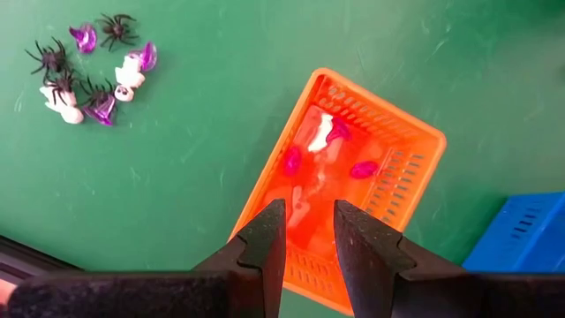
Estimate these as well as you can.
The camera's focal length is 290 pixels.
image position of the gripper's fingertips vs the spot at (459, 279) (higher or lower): Higher.
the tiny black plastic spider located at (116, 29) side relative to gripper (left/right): Left.
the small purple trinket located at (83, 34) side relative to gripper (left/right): Left.
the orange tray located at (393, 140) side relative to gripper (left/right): Right.
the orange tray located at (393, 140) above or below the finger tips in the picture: Above.
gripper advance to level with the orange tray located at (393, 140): 14.4 cm.
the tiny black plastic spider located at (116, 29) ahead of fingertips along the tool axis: 16.0 cm.
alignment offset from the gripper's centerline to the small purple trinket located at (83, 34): Left 17.6 cm / up 7.5 cm.
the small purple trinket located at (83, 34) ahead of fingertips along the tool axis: 15.6 cm.
